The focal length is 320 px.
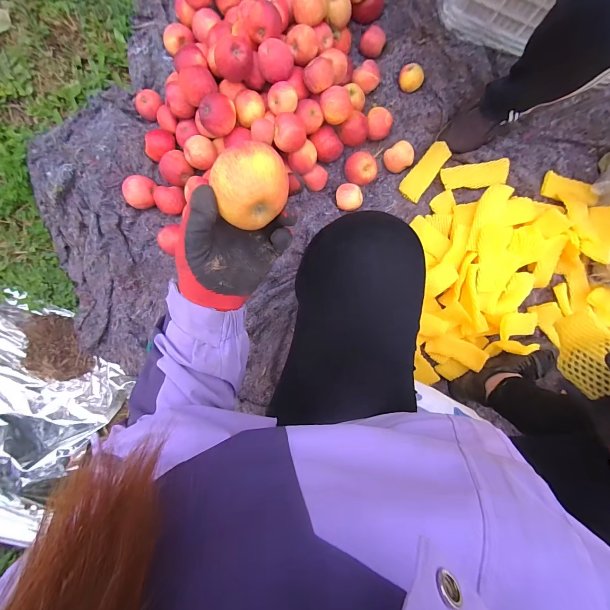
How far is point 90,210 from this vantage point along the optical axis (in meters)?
0.868

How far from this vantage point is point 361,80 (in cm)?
82.9

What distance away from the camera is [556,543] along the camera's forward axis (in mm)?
180

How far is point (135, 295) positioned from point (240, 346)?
657mm

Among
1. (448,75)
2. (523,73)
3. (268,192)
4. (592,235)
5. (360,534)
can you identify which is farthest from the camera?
(448,75)

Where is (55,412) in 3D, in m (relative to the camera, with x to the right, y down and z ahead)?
(-0.779, 0.337, 0.988)

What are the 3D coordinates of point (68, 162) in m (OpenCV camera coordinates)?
(-0.622, -0.375, 0.833)

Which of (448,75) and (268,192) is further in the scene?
(448,75)

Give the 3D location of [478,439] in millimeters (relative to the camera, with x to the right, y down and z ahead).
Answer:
(190, 147, 345)

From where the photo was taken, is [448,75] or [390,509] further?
[448,75]

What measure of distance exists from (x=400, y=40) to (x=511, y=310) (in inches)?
31.25

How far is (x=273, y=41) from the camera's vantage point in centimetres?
69.9

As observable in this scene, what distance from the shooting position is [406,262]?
0.418 meters

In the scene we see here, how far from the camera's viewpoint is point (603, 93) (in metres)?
0.856

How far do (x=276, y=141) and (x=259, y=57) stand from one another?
0.604 feet

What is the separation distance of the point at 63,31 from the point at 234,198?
1.141 metres

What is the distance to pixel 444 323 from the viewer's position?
0.758m

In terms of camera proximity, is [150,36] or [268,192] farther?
[150,36]

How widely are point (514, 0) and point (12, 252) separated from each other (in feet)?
4.879

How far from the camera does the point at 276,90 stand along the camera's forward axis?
722 mm

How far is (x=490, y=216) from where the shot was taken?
0.736 meters

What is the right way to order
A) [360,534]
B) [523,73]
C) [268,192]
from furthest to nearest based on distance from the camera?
[523,73]
[268,192]
[360,534]

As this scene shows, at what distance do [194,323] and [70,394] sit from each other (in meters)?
0.882
